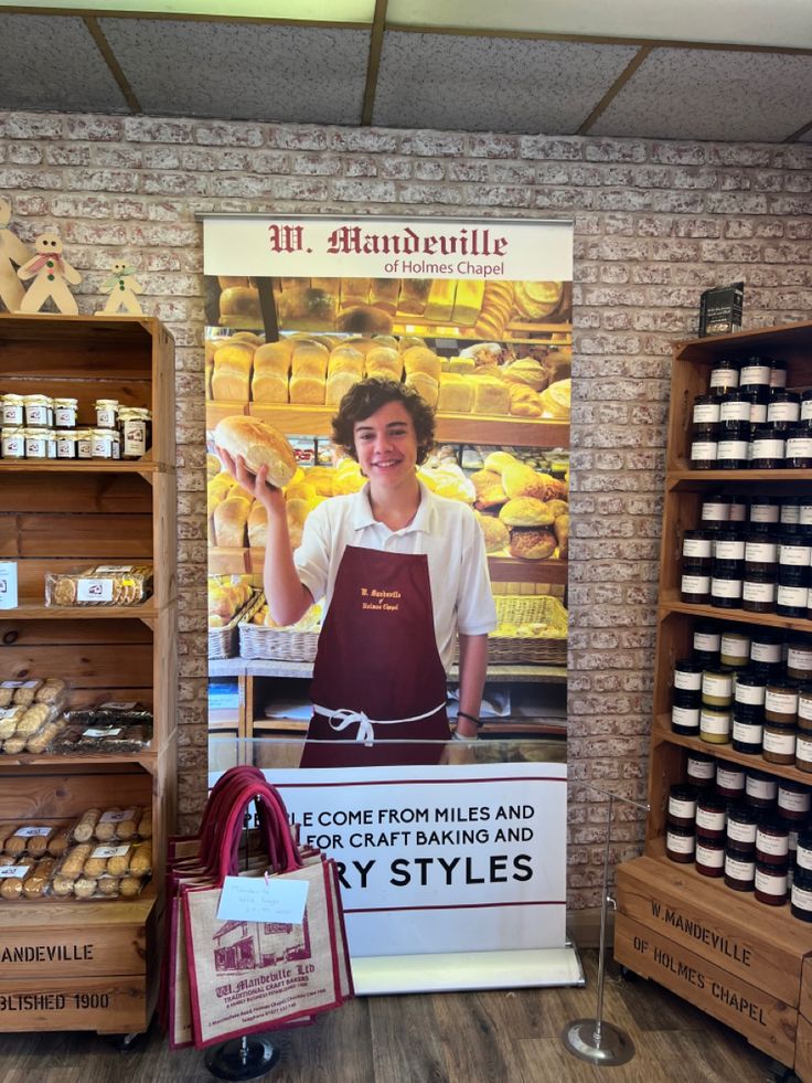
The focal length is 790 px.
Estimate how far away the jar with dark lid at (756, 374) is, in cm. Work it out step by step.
Edge pixels: (754, 356), (754, 391)
Physical size: about 9.8 cm
Apparent size = 391 - 356 = 35 px
Depth = focal length * physical size / apparent size = 790 * 9.8 / 35 = 221.2 cm
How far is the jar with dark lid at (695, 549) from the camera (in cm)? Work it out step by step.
Edge pixels: (696, 529), (696, 569)
Physical size: about 11.9 cm
Apparent size = 569 - 529 = 40 px
Depth = focal length * physical size / apparent size = 790 * 11.9 / 40 = 235.0 cm
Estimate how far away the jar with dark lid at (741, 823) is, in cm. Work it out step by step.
Edge pixels: (745, 805), (746, 846)
Physical size: about 11.5 cm
Apparent size = sqrt((746 - 745)^2 + (846 - 805)^2) = 41 px
Depth = focal length * physical size / apparent size = 790 * 11.5 / 41 = 221.6 cm
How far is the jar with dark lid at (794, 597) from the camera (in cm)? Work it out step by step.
Edge pixels: (794, 581), (794, 617)
Physical size: about 9.7 cm
Apparent size = 617 - 581 = 36 px
Depth = focal length * physical size / apparent size = 790 * 9.7 / 36 = 212.9 cm
